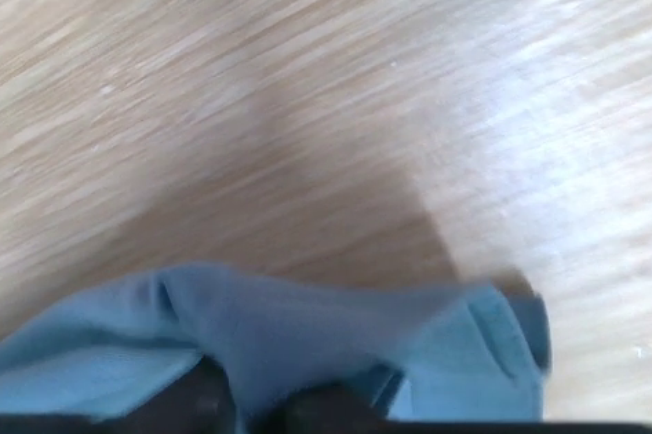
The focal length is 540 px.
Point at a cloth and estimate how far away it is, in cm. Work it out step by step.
Position in the image: (447, 352)
Edge pixels: (6, 340), (549, 345)
Apparent span = sqrt((549 - 6)^2 + (345 - 340)^2) = 543 px
Actual span ≈ 22.9 cm
Distance = focal length * actual span / apparent span = 540 * 22.9 / 543 = 22.8 cm
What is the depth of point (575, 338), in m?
0.22
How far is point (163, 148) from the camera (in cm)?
20.7
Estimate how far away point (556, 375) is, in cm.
22.5
